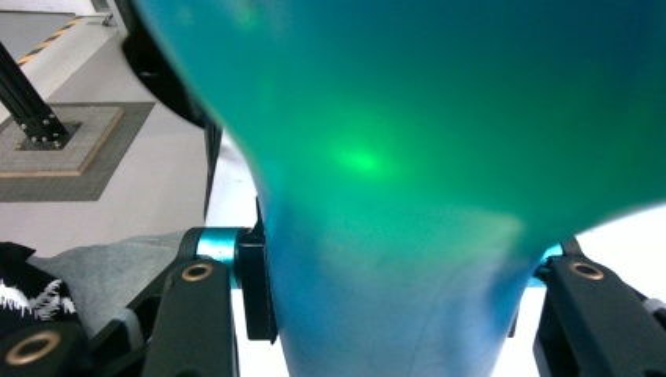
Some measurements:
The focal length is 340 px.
<question>Is distance camera to pixel (173, 118) smaller than 0.8 m?</question>
<answer>no</answer>
<question>How much further away from here is pixel (226, 242) than pixel (420, 319)? Reply in plain English.</question>
<answer>It's 0.023 m deeper.</answer>
<question>What's the depth to pixel (25, 181)? Reply in plain English.</question>
<answer>1.301 m or so.</answer>
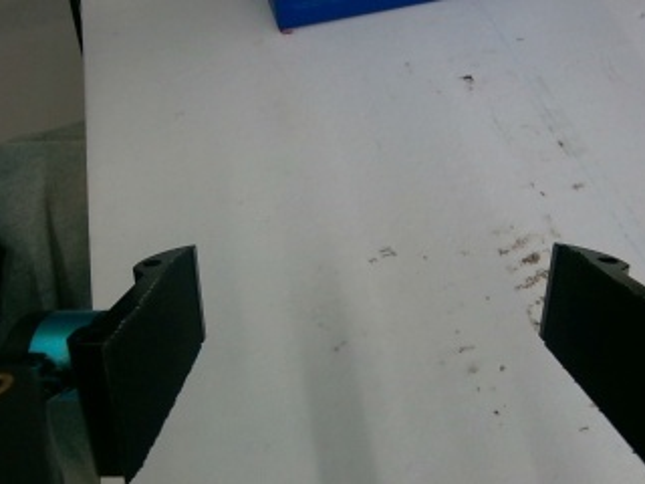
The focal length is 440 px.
<question>Is distance camera to pixel (418, 182) smaller than 0.1 m?</question>
<answer>no</answer>
<question>What's the depth to pixel (287, 416)? Reply in plain English.</question>
<answer>0.213 m or so.</answer>
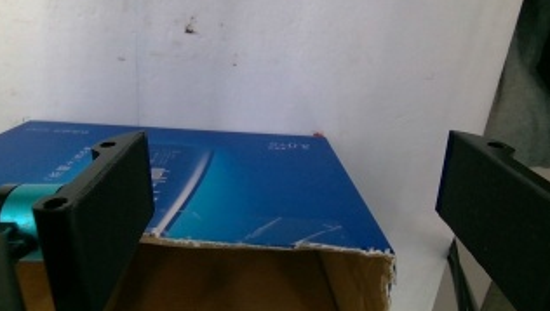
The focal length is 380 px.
<question>Is distance camera to pixel (317, 44) smaller than 0.13 m?</question>
<answer>no</answer>
<question>What's the depth to pixel (352, 141)? Reply in plain English.</question>
<answer>0.333 m or so.</answer>
